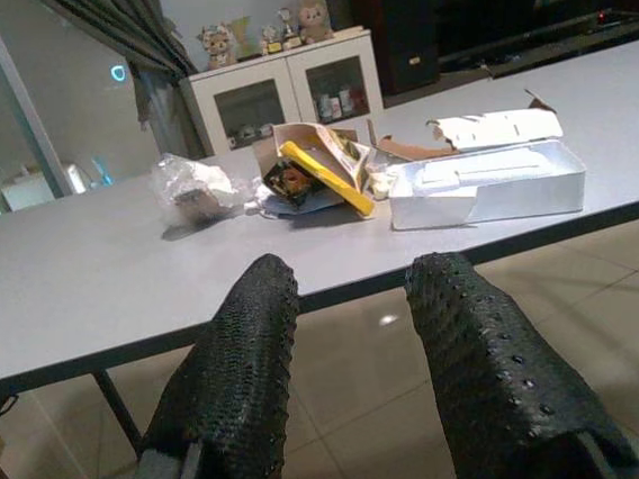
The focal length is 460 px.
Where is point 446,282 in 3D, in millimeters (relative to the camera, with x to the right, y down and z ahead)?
(23, 8, 83)

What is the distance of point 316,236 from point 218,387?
0.35m

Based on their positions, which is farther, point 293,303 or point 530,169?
point 530,169

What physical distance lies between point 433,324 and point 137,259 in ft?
1.40

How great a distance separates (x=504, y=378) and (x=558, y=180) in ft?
1.06

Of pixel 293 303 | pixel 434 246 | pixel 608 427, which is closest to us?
pixel 608 427

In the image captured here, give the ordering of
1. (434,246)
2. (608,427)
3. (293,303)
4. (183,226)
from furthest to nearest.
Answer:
(183,226), (434,246), (293,303), (608,427)

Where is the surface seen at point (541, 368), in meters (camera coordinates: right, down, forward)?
(0.030, 0.017, 0.062)

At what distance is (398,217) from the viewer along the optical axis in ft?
1.24

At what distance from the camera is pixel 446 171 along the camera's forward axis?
0.41 meters

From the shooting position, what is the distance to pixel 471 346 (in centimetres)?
6.9

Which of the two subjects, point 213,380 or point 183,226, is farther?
point 183,226

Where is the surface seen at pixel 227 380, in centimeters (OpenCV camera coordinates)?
(-1.2, 1.9, 6.2)

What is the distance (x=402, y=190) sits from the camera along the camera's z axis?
391mm

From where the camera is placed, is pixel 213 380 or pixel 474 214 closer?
pixel 213 380

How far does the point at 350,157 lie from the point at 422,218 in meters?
0.13

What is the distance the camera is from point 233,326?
2.74 inches

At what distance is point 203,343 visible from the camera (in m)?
0.07

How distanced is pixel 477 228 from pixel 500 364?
0.31m

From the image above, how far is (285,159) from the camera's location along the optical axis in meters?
0.45

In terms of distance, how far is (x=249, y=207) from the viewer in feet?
1.71

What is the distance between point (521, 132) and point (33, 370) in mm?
458

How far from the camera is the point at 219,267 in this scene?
397mm
